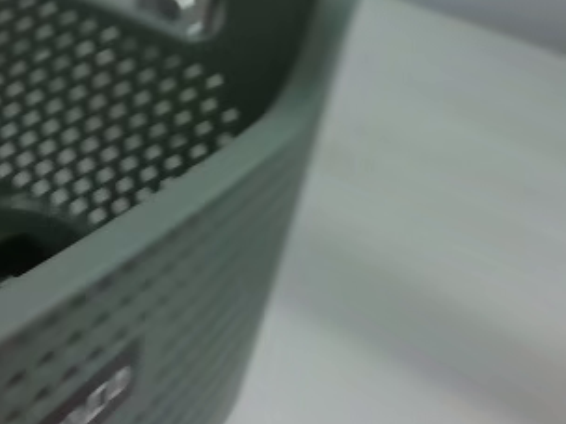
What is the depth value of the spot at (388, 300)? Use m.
0.542 m from the camera.
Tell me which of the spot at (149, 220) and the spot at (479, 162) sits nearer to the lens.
The spot at (149, 220), I think.
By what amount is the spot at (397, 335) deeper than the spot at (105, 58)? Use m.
That's about 0.067 m.
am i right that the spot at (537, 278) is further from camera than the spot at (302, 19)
Yes.
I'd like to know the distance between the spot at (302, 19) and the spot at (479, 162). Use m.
Approximately 0.321 m.
